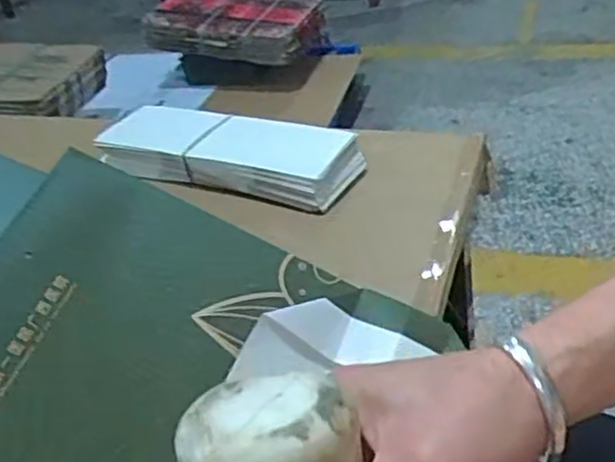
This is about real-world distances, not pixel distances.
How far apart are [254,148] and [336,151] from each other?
8.1 cm

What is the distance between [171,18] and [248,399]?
75.82 inches

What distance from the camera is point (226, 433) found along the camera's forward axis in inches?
9.38

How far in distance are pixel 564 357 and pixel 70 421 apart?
254 millimetres

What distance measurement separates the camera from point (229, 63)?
7.028 ft

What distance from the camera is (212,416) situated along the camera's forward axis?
249 mm

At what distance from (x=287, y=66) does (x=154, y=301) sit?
6.178 ft

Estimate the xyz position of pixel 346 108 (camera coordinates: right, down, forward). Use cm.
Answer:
(13.2, -42.0, 245.6)

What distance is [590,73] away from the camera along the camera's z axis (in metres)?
2.69

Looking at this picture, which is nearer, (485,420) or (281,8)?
(485,420)

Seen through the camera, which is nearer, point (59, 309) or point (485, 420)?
point (485, 420)

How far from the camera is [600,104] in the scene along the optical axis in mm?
2436

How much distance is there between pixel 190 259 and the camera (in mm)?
431

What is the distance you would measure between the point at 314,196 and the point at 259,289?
0.25m

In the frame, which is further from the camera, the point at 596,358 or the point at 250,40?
the point at 250,40

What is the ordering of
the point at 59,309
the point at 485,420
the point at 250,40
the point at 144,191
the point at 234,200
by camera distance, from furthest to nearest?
1. the point at 250,40
2. the point at 234,200
3. the point at 144,191
4. the point at 59,309
5. the point at 485,420

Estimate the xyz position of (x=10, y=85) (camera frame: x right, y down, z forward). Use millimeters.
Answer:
(-718, -351, 1738)

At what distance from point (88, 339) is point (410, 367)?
192 mm

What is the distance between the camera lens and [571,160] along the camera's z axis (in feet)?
7.00

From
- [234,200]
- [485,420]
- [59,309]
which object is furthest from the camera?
[234,200]

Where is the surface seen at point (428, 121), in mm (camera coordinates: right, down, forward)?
(415, -376, 2455)

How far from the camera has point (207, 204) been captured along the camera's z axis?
0.75 meters

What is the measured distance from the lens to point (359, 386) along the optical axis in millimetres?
290
